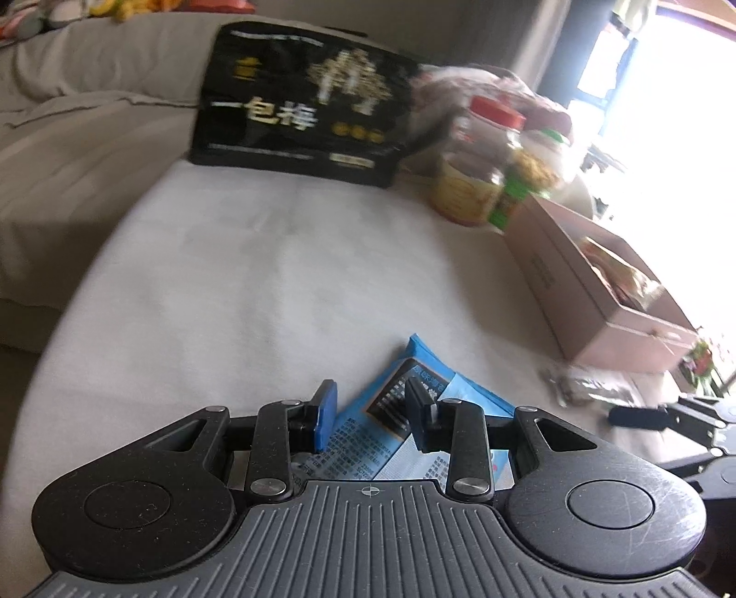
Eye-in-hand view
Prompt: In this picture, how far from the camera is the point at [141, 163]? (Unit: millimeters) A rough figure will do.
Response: 426

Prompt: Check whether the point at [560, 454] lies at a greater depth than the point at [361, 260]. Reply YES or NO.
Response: NO

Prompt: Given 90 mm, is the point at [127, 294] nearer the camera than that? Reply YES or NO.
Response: NO

